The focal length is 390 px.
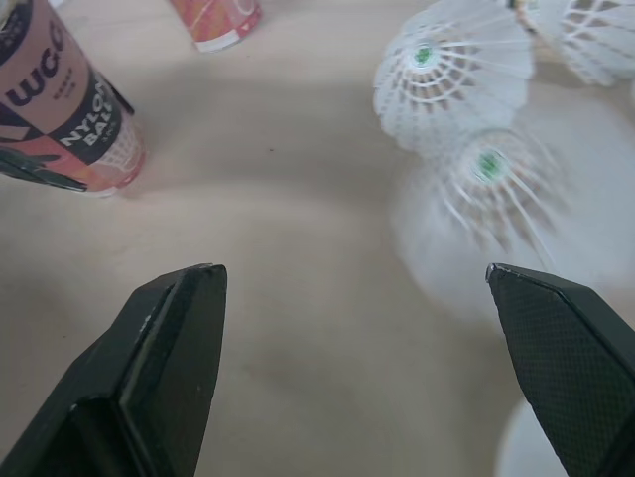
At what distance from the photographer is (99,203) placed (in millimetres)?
250

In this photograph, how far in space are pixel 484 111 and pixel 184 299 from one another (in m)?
0.15

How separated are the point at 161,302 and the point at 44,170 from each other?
0.606 ft

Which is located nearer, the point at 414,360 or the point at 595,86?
the point at 414,360

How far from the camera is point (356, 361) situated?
129 mm

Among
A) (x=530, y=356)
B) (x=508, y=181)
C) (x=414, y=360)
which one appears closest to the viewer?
(x=530, y=356)

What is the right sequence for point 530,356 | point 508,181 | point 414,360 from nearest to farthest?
1. point 530,356
2. point 414,360
3. point 508,181

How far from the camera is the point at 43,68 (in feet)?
0.52

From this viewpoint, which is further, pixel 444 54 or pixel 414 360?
pixel 444 54

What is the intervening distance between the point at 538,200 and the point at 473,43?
0.07 metres

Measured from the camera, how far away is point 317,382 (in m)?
0.12

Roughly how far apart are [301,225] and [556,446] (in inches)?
4.82

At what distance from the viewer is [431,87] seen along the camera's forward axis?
170mm

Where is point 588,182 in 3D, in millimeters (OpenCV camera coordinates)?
(102, -21, 144)

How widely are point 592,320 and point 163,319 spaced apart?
2.87 inches

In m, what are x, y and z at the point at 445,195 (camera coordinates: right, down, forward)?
(0.053, -0.018, 0.161)

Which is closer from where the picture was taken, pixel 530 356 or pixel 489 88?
pixel 530 356

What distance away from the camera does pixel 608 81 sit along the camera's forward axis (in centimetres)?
16.6

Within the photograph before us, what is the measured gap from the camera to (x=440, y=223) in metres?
0.15

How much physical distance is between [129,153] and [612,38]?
250 millimetres

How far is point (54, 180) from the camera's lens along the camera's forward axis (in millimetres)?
218

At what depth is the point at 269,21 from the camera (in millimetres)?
318

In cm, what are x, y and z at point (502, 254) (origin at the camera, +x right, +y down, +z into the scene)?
(6.6, 0.6, 13.9)
